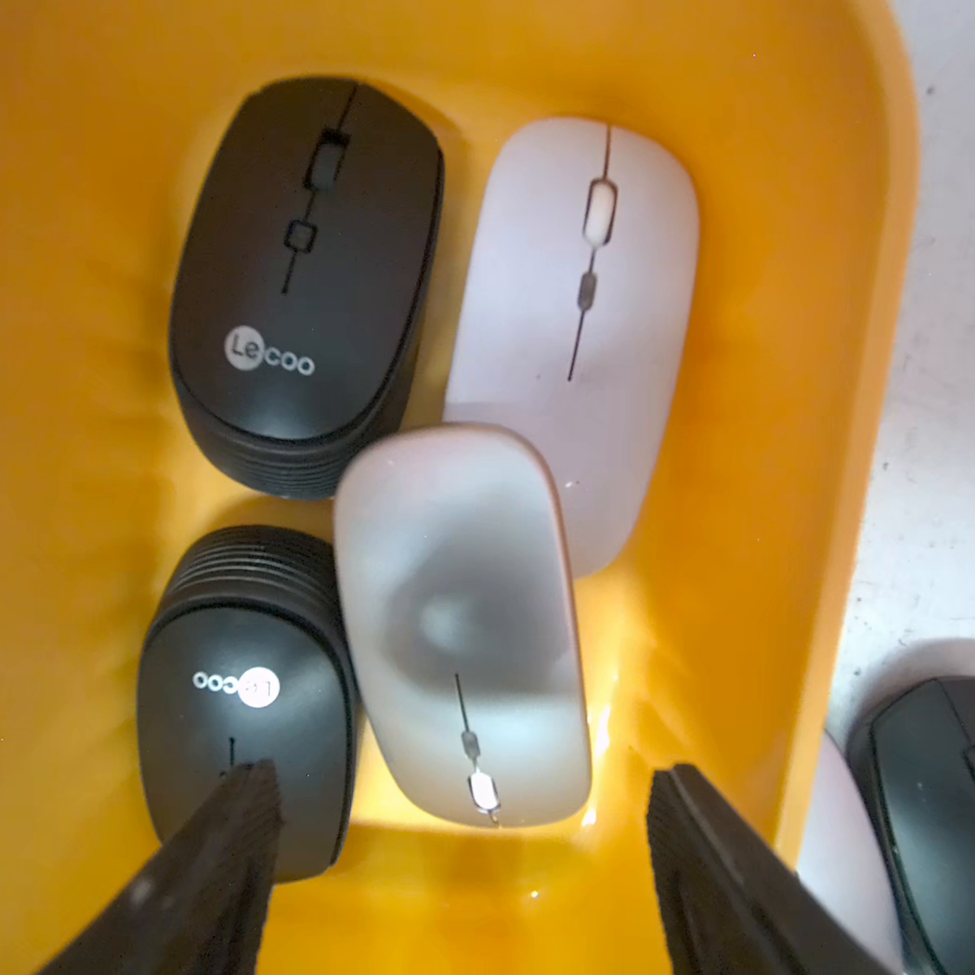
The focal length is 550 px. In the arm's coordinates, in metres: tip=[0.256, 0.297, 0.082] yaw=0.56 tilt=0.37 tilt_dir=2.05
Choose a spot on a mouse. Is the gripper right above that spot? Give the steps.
Mouse: at (463, 632)
Where the gripper would land: (476, 692)
Gap right in the picture: about -0.004 m
Gap up in the picture: about 0.014 m
Picture right, in the arm's axes = (cos(yaw), sin(yaw)) = (cos(0.56), sin(0.56)) = (0.847, 0.531)
Picture up, in the arm's axes = (-sin(yaw), cos(yaw)) = (-0.531, 0.847)
Move = gap right * picture right + gap up * picture up = -0.004 * (0.847, 0.531) + 0.014 * (-0.531, 0.847) = (-0.011, 0.010) m
Target = tip + move = (0.256, 0.297) + (-0.011, 0.010) = (0.245, 0.307) m
Length of the move = sqrt((-0.011)^2 + 0.010^2) = 0.015 m
Lined up (within 0.02 m)? 0.015 < 0.02, so yes
